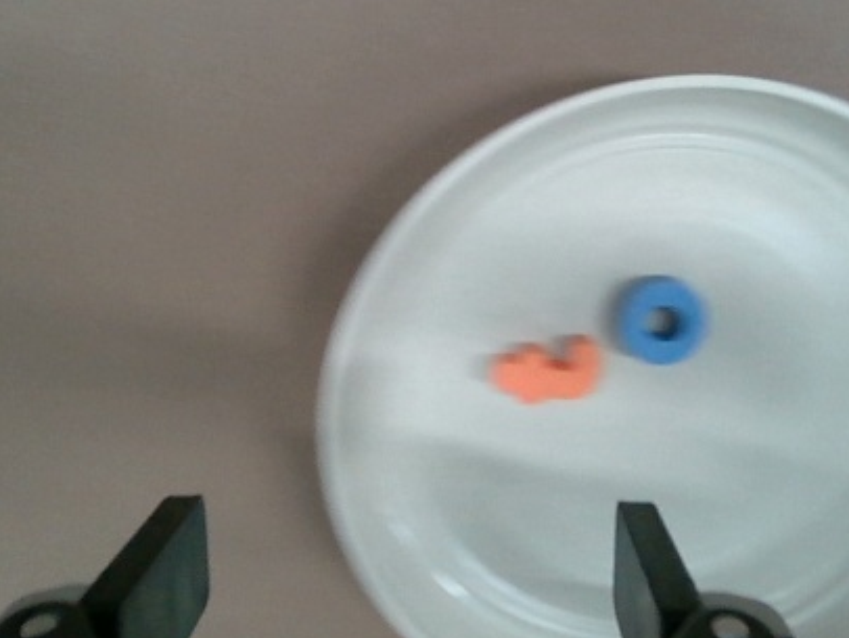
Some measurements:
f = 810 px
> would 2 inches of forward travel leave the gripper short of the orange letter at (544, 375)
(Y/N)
Y
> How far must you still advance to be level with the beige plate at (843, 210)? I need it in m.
0.068
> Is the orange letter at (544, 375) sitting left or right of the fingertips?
right
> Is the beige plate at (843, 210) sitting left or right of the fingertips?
right
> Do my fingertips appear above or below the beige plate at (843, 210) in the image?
below
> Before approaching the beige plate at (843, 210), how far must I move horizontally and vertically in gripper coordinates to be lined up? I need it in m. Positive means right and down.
(0.116, -0.059)
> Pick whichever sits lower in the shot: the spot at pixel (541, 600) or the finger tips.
the spot at pixel (541, 600)
